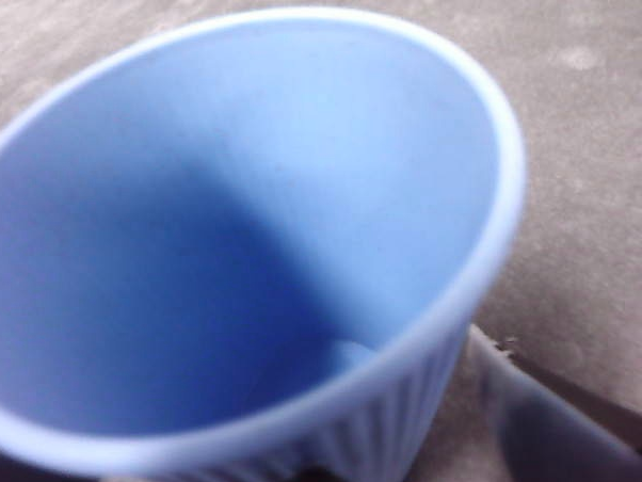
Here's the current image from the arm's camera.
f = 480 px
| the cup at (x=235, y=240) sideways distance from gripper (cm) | left by 1.9 |
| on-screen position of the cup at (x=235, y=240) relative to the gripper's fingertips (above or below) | above |
